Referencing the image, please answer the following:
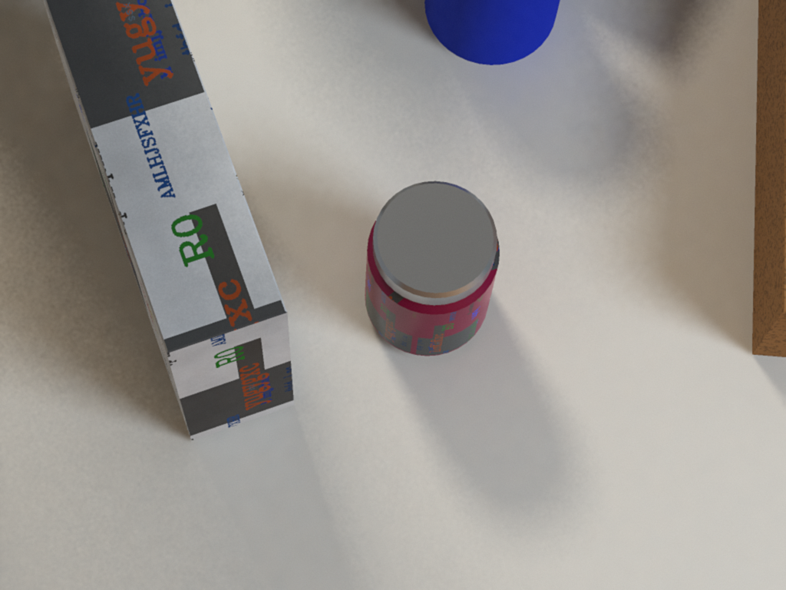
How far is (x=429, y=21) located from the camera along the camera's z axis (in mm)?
1095

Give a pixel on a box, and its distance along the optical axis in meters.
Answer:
[178, 209], 0.888 meters

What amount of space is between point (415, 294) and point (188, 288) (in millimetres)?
125

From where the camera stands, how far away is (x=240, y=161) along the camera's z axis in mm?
1070

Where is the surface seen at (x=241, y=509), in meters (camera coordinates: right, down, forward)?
(-0.078, 0.111, 1.010)

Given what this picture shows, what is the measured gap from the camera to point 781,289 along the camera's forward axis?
981 millimetres

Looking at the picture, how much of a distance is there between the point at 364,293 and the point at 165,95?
185 mm

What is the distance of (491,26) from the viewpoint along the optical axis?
104.7 cm

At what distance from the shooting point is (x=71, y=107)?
3.534ft

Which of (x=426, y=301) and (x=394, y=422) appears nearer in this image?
(x=426, y=301)

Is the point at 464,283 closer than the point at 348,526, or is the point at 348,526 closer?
the point at 464,283

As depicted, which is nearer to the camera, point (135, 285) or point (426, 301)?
point (426, 301)

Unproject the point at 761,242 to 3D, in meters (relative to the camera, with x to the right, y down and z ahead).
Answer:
(0.197, -0.028, 1.043)

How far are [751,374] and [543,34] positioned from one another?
0.220 metres

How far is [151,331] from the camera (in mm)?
1038

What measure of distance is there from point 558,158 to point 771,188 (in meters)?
0.120

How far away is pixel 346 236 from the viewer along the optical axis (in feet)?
3.472

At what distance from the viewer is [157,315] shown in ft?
2.860
